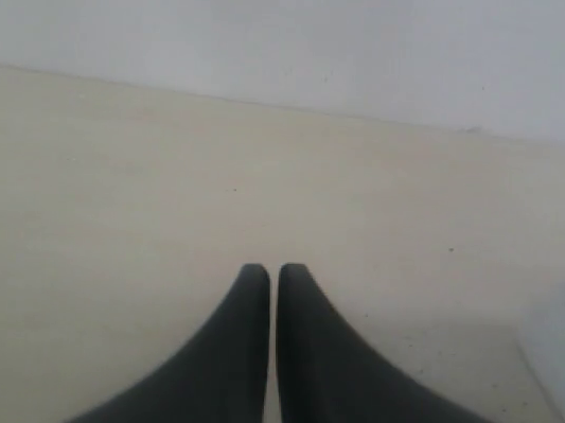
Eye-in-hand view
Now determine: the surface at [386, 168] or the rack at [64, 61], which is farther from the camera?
The camera can't see the rack from here.

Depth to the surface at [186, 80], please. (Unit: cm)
It's about 64.9 centimetres away.

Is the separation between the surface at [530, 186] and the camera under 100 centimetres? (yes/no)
yes

